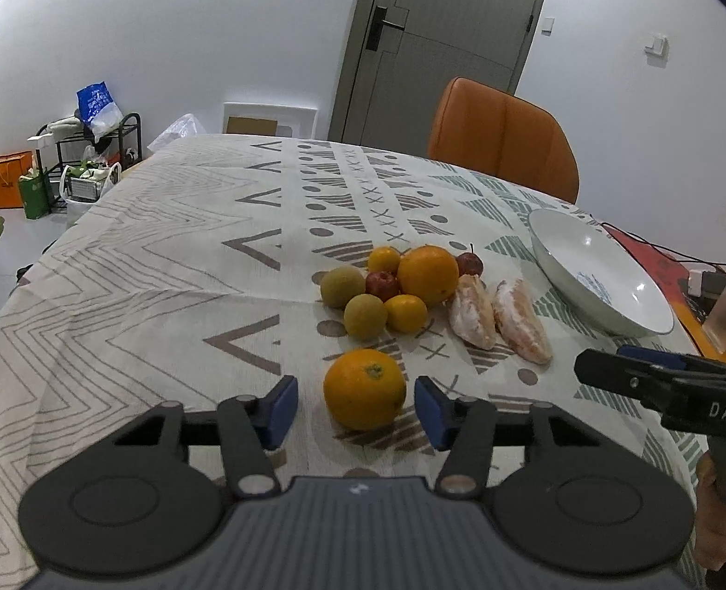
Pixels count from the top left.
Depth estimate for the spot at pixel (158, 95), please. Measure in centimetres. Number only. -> 127.7
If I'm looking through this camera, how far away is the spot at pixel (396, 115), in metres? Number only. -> 1.543
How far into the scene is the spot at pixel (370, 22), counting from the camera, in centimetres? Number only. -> 121.7
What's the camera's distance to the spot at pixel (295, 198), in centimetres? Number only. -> 31.2
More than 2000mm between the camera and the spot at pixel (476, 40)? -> nope
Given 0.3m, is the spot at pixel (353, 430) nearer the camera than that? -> yep
